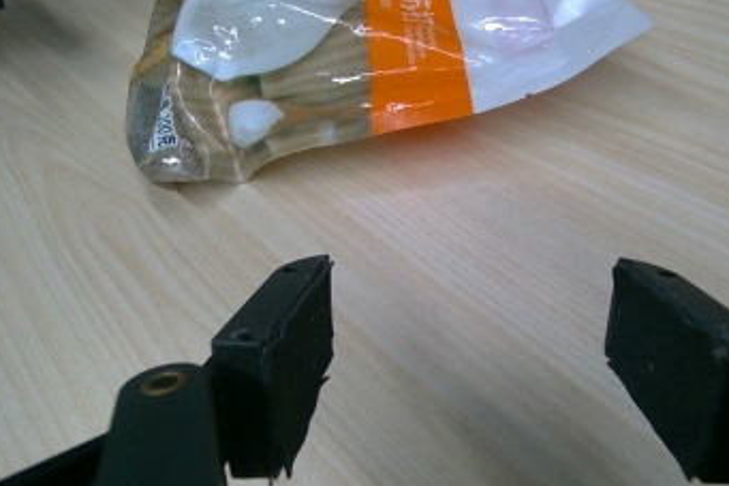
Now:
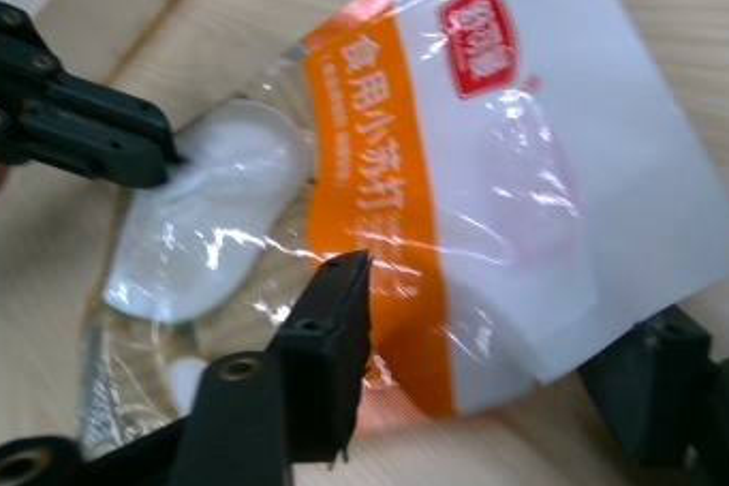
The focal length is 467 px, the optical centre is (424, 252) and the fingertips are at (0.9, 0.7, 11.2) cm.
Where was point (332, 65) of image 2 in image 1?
out of view
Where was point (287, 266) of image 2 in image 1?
[350, 44]
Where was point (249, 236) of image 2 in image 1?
[321, 16]
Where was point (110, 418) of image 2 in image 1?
[174, 134]
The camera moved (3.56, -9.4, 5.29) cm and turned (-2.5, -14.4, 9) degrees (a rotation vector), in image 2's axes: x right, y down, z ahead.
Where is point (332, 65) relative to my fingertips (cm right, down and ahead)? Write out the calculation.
Match in image 1: out of view, so can't triangulate
Estimated depth ≈ 15.6 cm
Right of the camera = (x - centre x) * depth / focal length = (332 - 424) * 15.6 / 467 = -3.1 cm
Down from the camera = (y - centre y) * depth / focal length = (65 - 252) * 15.6 / 467 = -6.2 cm
Offset = (right, down, depth) - fingertips = (-3.1, -6.2, 15.6) - (0.9, 0.7, 11.2) = (-4.0, -6.9, 4.4) cm
Between the fingers? no
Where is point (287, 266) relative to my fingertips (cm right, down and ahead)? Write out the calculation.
Match in image 1: (350, 44)
Lens distortion: small
Without the rotation = (350, 44) rotated by (2.5, 14.4, -9) degrees = (434, 28)
Shift in y = 28 - 266 = -238 px
Pixels from centre = 28 - 252 = -224 px
Depth = (focal length * move down - pixels from centre * move ahead) / shift = (467 * (-9.4) - (-224) * 5.29) / (-238) = (-4389.8 - (-1184.96)) / (-238) = -3204.84 / (-238) = 13.5 cm
Right of the camera = (x - centre x) * depth / focal length = (287 - 424) * 13.5 / 467 = -4.0 cm
Down from the camera = (y - centre y) * depth / focal length = (266 - 252) * 13.5 / 467 = 0.4 cm
Offset = (right, down, depth) - fingertips = (-4.0, 0.4, 13.5) - (0.9, 0.7, 11.2) = (-4.9, -0.3, 2.3) cm
Between the fingers? no
